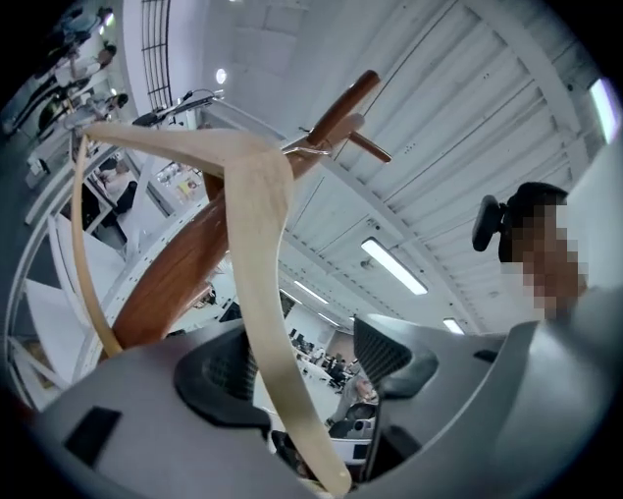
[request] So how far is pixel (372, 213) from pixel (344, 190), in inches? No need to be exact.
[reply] 16
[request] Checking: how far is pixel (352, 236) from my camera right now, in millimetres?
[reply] 2310
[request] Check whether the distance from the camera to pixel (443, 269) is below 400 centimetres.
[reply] yes
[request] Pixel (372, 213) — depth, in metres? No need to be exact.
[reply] 1.57
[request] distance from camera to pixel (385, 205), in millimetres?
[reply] 1559
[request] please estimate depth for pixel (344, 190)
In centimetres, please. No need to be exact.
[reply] 155
